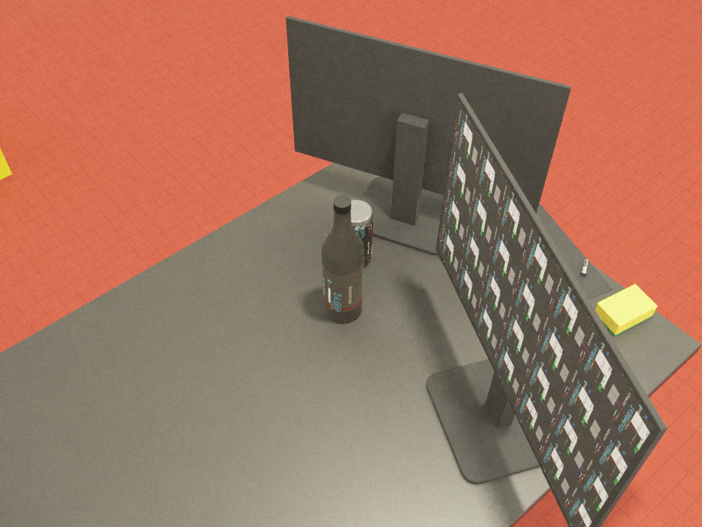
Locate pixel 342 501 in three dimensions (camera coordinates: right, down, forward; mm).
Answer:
(-14, 392, 1262)

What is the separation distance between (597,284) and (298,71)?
734 millimetres

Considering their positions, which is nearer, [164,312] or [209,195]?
[164,312]

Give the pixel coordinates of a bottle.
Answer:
[342,266]

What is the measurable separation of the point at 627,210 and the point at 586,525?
1873 millimetres

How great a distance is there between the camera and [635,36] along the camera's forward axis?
3.38 meters

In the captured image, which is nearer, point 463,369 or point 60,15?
point 463,369

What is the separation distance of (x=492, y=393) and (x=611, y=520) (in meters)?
0.91

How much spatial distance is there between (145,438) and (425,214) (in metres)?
0.74

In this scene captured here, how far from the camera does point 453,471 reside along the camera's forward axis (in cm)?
129.7

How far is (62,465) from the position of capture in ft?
4.27

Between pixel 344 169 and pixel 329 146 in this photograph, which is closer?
pixel 329 146

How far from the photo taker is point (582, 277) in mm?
1565

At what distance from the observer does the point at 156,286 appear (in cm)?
154.6

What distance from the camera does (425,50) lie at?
1345 millimetres

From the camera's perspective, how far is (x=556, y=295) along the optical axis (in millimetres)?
974

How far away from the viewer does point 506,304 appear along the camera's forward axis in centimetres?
114.6

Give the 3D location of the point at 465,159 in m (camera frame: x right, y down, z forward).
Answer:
(0.176, -0.161, 1.182)

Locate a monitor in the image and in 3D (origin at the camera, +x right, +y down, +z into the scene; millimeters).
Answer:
(411, 121), at (114, -268, 1445)
